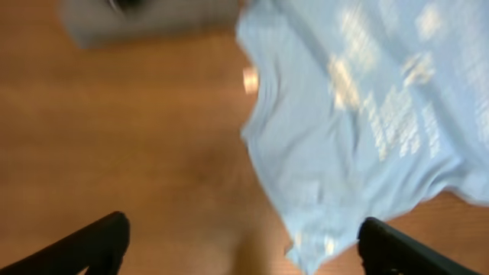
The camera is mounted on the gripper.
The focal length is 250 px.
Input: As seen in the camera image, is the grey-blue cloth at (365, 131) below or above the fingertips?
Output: The grey-blue cloth at (365, 131) appears above the fingertips in the camera image.
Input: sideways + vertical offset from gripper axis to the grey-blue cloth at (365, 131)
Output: Move the gripper 20.5 centimeters right and 10.3 centimeters down.
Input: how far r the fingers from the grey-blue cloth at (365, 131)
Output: Around 38.9 centimeters to the grey-blue cloth at (365, 131).
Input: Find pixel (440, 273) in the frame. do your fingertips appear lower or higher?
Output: In the frame, the fingertips appear higher than pixel (440, 273).
